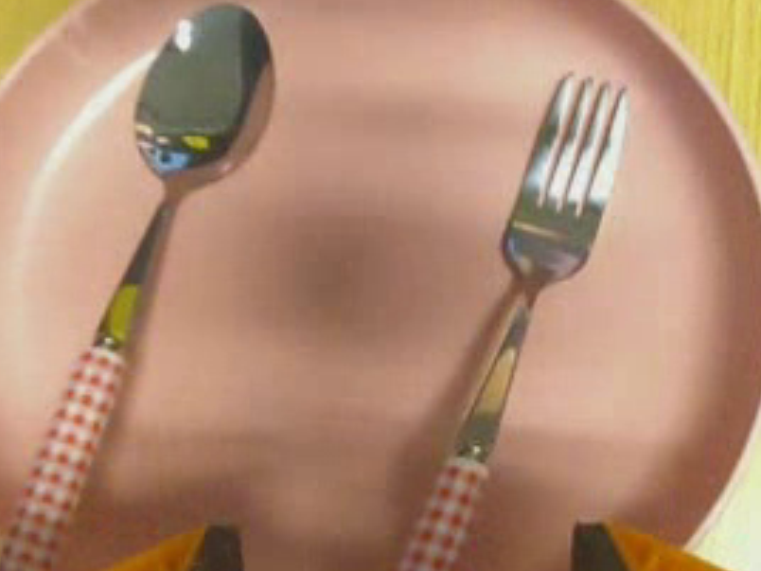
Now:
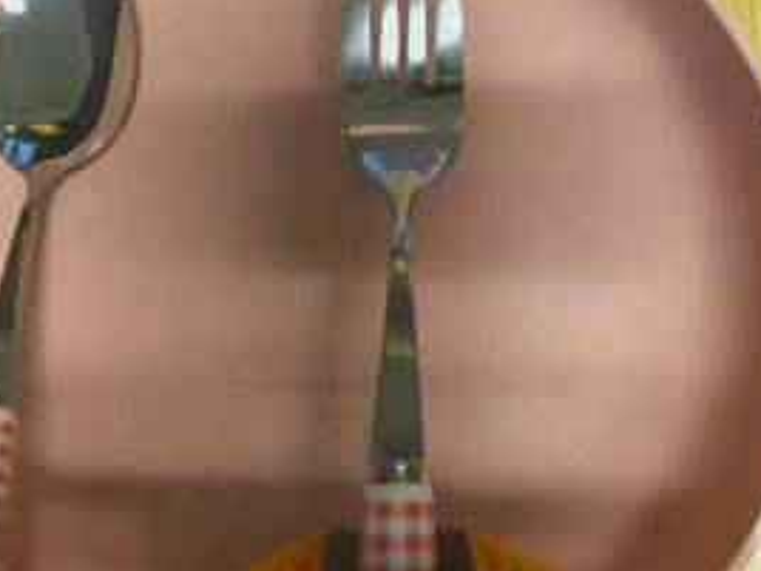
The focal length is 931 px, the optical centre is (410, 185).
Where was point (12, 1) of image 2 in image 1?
[181, 38]
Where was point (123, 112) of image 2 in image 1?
[252, 143]
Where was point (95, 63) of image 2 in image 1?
[242, 99]
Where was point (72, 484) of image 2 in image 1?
[153, 439]
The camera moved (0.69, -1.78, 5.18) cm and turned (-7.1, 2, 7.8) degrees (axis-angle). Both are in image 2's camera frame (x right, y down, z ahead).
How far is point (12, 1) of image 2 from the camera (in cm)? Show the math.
In image 1: (181, 38)
Lens distortion: too large to triangulate
Depth ≈ 19.6 cm
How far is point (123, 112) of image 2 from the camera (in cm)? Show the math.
In image 1: (252, 143)
Lens distortion: too large to triangulate
Depth ≈ 19.5 cm
